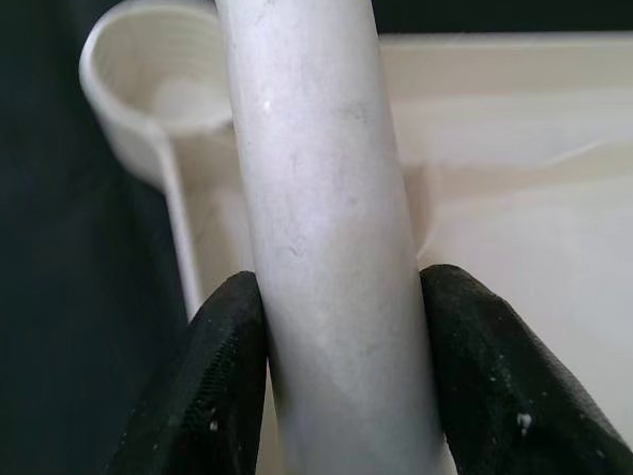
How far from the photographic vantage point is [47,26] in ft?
0.531

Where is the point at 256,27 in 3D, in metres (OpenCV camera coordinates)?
(-0.012, -0.043, 0.090)

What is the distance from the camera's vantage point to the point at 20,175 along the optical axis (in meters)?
0.141

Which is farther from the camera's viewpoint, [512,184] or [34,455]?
[512,184]

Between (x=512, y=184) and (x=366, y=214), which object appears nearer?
(x=366, y=214)

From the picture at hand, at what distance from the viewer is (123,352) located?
5.04 inches

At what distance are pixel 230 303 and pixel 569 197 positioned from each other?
0.145 meters

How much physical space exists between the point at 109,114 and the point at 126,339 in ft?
0.219

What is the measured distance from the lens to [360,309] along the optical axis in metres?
0.077

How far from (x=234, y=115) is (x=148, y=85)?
2.62 inches

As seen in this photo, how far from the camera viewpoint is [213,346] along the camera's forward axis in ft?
0.226

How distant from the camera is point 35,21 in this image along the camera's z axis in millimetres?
162

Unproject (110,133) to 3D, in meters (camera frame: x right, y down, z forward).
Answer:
(-0.069, -0.035, 0.144)

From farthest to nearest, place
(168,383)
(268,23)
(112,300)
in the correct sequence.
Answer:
(112,300)
(268,23)
(168,383)

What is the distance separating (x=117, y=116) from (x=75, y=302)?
57mm

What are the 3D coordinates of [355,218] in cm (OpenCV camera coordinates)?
(0.7, -0.4, 8.1)

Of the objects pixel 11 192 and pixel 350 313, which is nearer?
pixel 350 313

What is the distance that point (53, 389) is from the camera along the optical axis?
0.397 ft

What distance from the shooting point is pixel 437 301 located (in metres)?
0.082

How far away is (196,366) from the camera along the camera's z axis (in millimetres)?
65

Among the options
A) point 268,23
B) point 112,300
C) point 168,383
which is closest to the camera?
point 168,383

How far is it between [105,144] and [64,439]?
0.095 m

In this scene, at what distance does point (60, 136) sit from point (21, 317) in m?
0.062
